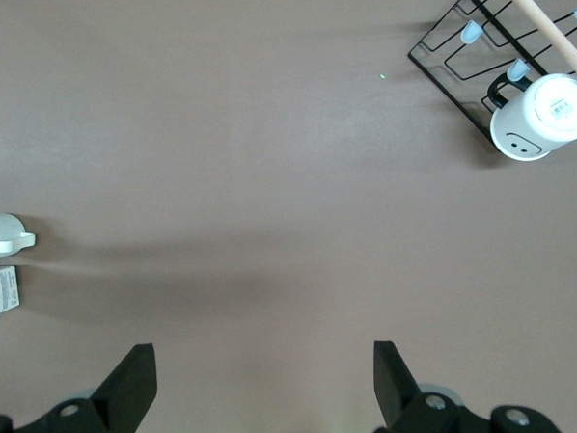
Input: I want to know how far the surface at (242, 292) is from the camera.
(A) 0.660 m
(B) 0.403 m
Output: (A)
Input: Can you tell how far the surface at (29, 299) is from the camera?
(A) 0.164 m
(B) 0.681 m
(C) 0.334 m
Output: (B)
Input: What's the camera's distance to the surface at (397, 218)?
(A) 0.630 m
(B) 0.899 m
Output: (A)
Input: camera to the surface at (124, 205) distance pls
(A) 0.649 m
(B) 0.216 m
(C) 0.374 m
Output: (A)
Input: For this image, determine the depth of the surface at (278, 97).
(A) 0.279 m
(B) 0.613 m
Output: (B)
Input: Calculate the distance from the surface at (153, 18) to the surface at (124, 205).
(A) 0.674 m
(B) 0.316 m
Output: (B)
Input: If I'm looking through this camera, how far away is the surface at (558, 378)?
(A) 1.155 m
(B) 0.652 m
(C) 2.046 m
Output: (B)
Input: Please determine how far apart the surface at (397, 218) and the surface at (242, 292) are.
(A) 0.296 m
(B) 0.549 m
Output: (A)
